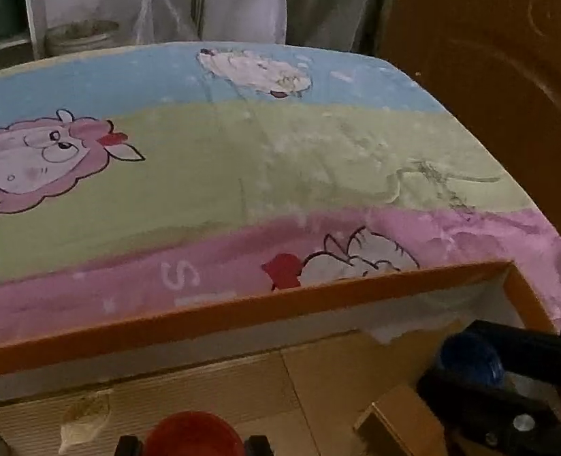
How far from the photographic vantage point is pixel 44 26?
1.301 metres

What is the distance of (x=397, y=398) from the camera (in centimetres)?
12.6

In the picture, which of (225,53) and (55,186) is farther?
(225,53)

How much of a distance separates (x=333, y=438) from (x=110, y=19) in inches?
74.44

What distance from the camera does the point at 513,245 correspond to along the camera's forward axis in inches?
9.77

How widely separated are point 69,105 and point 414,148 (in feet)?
0.812

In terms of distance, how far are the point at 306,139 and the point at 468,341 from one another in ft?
0.535

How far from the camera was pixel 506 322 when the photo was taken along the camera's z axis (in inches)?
6.79

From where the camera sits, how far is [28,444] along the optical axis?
0.335 ft

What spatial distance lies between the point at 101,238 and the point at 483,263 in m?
0.168

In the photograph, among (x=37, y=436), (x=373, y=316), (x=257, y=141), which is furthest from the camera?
(x=257, y=141)

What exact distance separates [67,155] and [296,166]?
132 millimetres

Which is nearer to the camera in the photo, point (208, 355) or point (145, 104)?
point (208, 355)

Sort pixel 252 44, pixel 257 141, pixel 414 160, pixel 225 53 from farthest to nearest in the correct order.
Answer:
pixel 252 44, pixel 225 53, pixel 414 160, pixel 257 141

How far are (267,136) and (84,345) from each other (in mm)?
185

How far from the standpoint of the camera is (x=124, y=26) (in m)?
1.539

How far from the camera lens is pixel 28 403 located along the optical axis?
11.2 centimetres

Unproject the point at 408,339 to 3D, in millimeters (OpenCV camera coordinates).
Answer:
(55, 43, 166)

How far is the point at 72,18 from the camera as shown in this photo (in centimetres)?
147.8

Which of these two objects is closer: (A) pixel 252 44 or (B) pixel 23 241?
(B) pixel 23 241

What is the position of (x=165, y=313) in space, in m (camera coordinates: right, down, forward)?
(-0.033, 0.024, 0.115)

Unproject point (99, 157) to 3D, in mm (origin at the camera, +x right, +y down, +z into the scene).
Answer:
(-99, -44, 220)

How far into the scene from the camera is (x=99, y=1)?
148.8cm
